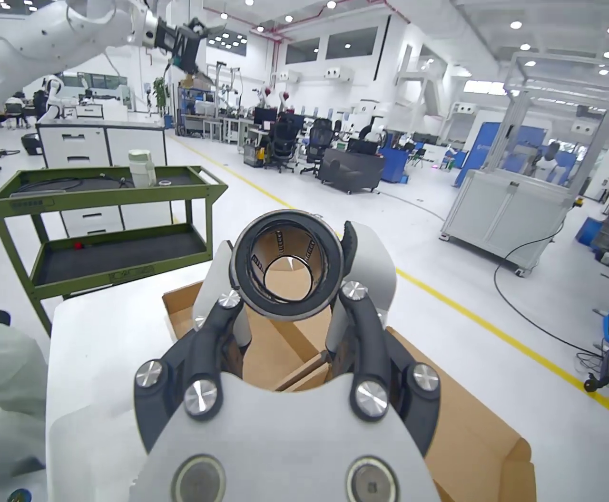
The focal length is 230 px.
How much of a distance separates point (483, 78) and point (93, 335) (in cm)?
871.0

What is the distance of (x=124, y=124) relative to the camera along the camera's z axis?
4.699 ft

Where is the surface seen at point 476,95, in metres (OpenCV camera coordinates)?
(4.914, -4.047, 5.942)

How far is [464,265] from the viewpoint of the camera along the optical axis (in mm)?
2191

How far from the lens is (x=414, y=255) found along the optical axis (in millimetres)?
2220

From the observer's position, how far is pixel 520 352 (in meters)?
1.302

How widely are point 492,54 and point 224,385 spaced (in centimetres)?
851.5

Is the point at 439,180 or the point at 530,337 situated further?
the point at 439,180

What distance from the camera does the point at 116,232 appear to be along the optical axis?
1088 mm

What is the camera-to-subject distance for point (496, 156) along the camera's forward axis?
2.241m

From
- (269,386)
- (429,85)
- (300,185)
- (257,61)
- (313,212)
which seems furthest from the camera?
(257,61)

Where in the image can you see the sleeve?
(285, 309)

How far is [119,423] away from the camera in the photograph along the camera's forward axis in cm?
33.3

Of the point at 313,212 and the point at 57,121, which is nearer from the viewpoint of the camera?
the point at 57,121

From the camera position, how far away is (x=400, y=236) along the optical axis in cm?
257.6

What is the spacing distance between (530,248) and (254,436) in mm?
2978

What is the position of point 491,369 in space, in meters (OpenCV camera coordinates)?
(1.064, 0.713, 1.176)

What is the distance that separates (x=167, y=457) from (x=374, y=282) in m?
0.084
